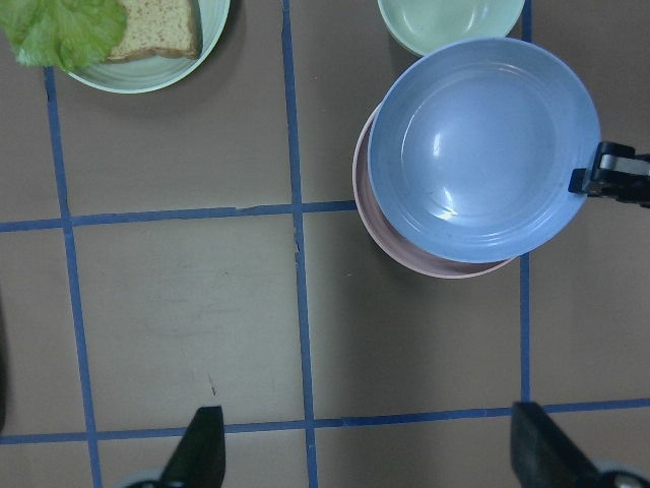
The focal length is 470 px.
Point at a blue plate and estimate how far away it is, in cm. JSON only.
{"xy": [483, 129], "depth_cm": 42.4}
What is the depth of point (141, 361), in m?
0.512
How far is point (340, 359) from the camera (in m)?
0.516
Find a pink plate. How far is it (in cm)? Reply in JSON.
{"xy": [389, 239], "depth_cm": 48.2}
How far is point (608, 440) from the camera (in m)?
0.532
